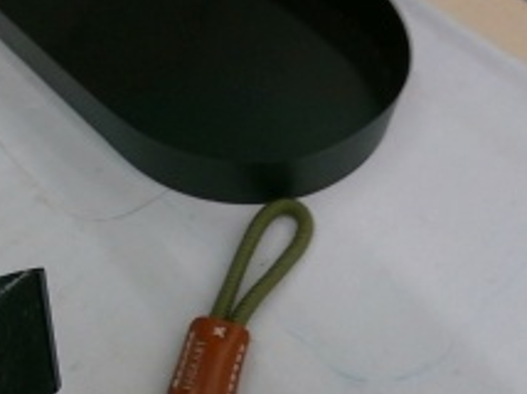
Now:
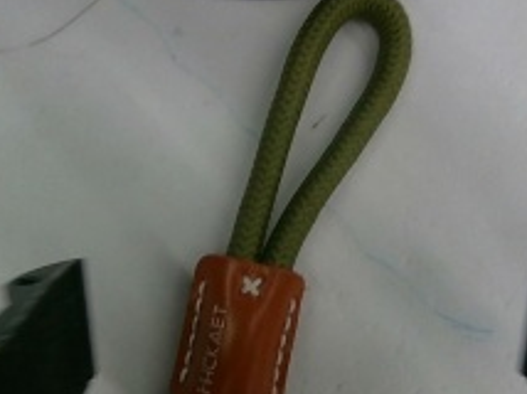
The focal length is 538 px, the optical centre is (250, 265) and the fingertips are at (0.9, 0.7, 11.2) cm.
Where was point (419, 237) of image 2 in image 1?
[320, 324]
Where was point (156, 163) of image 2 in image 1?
[173, 277]
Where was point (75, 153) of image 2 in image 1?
[129, 271]
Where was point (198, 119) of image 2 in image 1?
[198, 258]
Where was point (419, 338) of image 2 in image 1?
[321, 382]
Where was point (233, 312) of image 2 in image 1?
[207, 345]
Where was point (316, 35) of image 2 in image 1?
[262, 218]
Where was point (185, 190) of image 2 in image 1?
[187, 291]
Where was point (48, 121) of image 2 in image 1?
[116, 255]
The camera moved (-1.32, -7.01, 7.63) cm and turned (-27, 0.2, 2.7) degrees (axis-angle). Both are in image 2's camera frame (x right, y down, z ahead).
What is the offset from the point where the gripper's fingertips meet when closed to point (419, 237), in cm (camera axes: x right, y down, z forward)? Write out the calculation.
Match in image 1: (320, 324)
Lens distortion: small
Corrected for the turn = (320, 324) rotated by (27, -0.2, -2.7) degrees = (319, 58)
Shift in y = 58 - 237 = -179 px
Pixels from centre = 58 - 265 = -207 px
Depth = (focal length · move down - pixels from centre · move ahead) / shift = (538 · (-7.01) - (-207) · 7.63) / (-179) = (-3771.38 - (-1579.41)) / (-179) = -2191.97 / (-179) = 12.2 cm
Right of the camera = (x - centre x) · depth / focal length = (419 - 250) · 12.2 / 538 = 3.8 cm
Down from the camera = (y - centre y) · depth / focal length = (237 - 265) · 12.2 / 538 = -0.6 cm
From the fingertips = (right, down, depth) - fingertips = (3.8, -0.6, 12.2) - (0.9, 0.7, 11.2) = (2.9, -1.3, 1.0) cm
Between the fingers? maybe
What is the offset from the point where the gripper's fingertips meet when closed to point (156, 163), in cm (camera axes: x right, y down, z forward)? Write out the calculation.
Match in image 1: (173, 277)
Lens distortion: small
Corrected for the turn = (173, 277) rotated by (27, -0.2, -2.7) degrees = (157, 10)
Shift in y = 10 - 163 = -153 px
Pixels from centre = 10 - 265 = -255 px
Depth = (focal length · move down - pixels from centre · move ahead) / shift = (538 · (-7.01) - (-255) · 7.63) / (-153) = (-3771.38 - (-1945.65)) / (-153) = -1825.73 / (-153) = 11.9 cm
Right of the camera = (x - centre x) · depth / focal length = (156 - 250) · 11.9 / 538 = -2.1 cm
Down from the camera = (y - centre y) · depth / focal length = (163 - 265) · 11.9 / 538 = -2.3 cm
From the fingertips = (right, down, depth) - fingertips = (-2.1, -2.3, 11.9) - (0.9, 0.7, 11.2) = (-3.0, -3.0, 0.7) cm
Between the fingers? no
